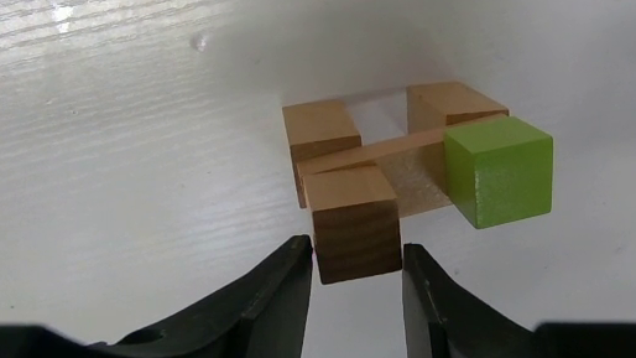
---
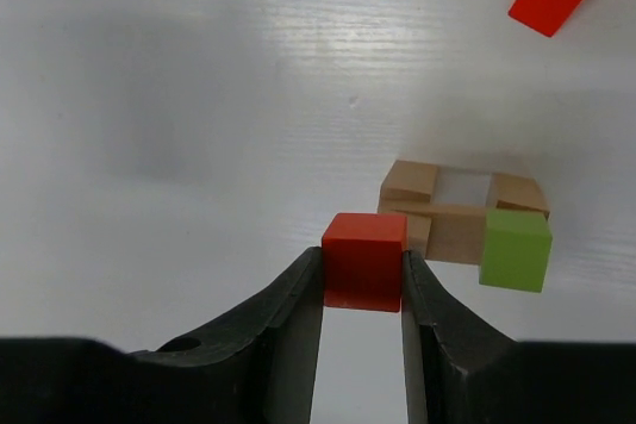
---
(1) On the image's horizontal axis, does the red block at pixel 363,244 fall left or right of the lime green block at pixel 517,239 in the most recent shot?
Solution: Left.
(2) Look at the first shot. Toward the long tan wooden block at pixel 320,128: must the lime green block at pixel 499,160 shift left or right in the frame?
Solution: Left.
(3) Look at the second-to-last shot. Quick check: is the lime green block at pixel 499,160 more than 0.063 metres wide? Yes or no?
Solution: No.
